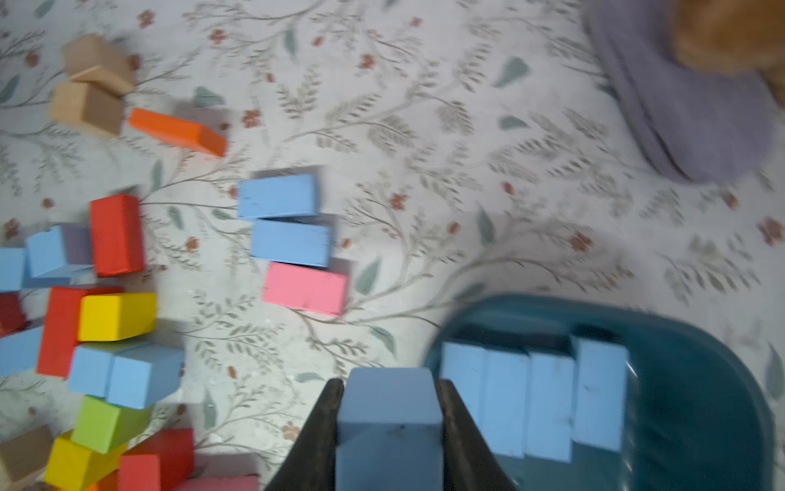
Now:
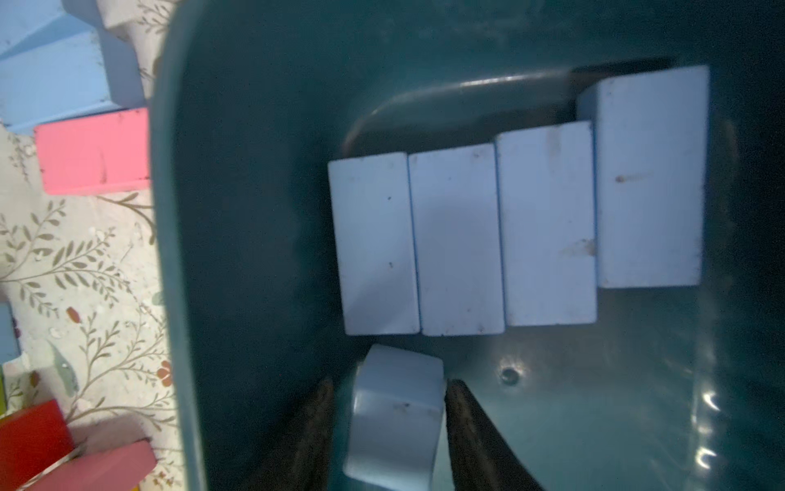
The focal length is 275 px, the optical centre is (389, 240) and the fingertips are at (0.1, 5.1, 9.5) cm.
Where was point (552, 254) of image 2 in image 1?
[551, 420]
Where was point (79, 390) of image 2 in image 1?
[215, 426]
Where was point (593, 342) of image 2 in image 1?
[568, 471]
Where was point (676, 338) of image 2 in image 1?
[610, 477]
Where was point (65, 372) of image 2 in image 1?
[209, 410]
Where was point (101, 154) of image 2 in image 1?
[308, 291]
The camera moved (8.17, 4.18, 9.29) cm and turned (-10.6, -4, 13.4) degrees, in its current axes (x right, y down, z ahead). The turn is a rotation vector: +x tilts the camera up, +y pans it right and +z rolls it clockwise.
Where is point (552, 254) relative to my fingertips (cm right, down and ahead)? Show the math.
Match in image 1: (551, 420)
Lens distortion: small, but non-square pixels can throw off triangulation
Estimated depth: about 8.9 cm
Right of the camera = (x - centre x) * depth / focal length = (552 - 389) * 8.9 / 275 = 5.3 cm
Down from the camera = (y - centre y) * depth / focal length = (254 - 240) * 8.9 / 275 = 0.5 cm
Offset = (right, down, depth) - fingertips = (5.3, 0.5, 8.9) - (0.1, 5.1, 9.5) = (5.2, -4.6, -0.6) cm
Is that point where the fingertips would close? no
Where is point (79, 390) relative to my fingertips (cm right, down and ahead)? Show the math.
Match in image 1: (215, 426)
Lens distortion: small
With the camera's turn undone = (215, 426) rotated by (10.6, 4, -13.4) degrees = (292, 382)
Disparity in x = 292 - 79 = 213 px
Pixels from centre = 292 - 389 = -97 px
Depth = (focal length * move right - pixels from centre * move ahead) / disparity = (275 * 8.17 - (-97) * 9.29) / 213 = (2246.75 - (-901.13)) / 213 = 3147.88 / 213 = 14.8 cm
Right of the camera: about -16.8 cm
Down from the camera: about 7.6 cm
Offset = (right, down, depth) - fingertips = (-16.8, 7.6, 14.8) - (0.1, 5.1, 9.5) = (-16.9, 2.5, 5.3) cm
Is that point where the fingertips would close? no
